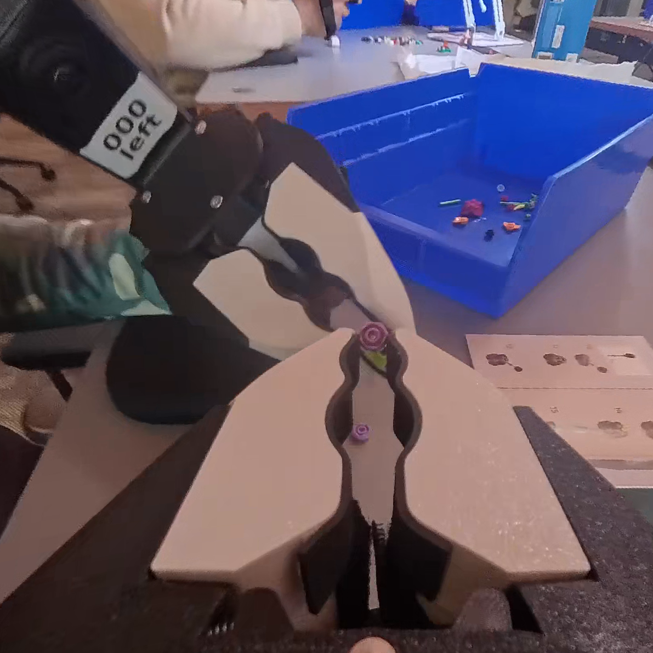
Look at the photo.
How far does the spot at <436, 62> sit from the open instruction booklet @ <595, 393>?
[A] 80.0 cm
[B] 42.1 cm
[C] 22.1 cm
[D] 152.3 cm

A

What's the distance from my viewpoint to the open instruction booklet @ <595, 393>?
[A] 23.4 cm
[B] 59.8 cm
[C] 14.7 cm
[D] 37.4 cm

A

Find the distance between the spot at <488, 310> and the camera.
[A] 14.3 cm
[B] 61.0 cm
[C] 6.9 cm
[D] 29.5 cm

D

Distance of the spot at <9, 196> from the lens?
[A] 243.1 cm
[B] 114.5 cm
[C] 516.5 cm

A

Judging by depth only, is the spot at <9, 260> nearer to the viewer than the spot at <382, 609>?
[A] Yes
[B] No

B

